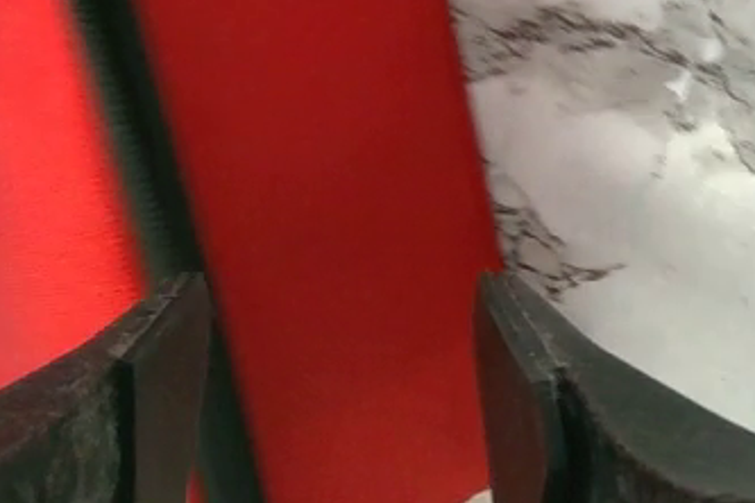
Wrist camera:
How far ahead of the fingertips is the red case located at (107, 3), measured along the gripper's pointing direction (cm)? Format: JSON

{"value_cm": 3.9}

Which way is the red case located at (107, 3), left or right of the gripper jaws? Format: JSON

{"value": "left"}

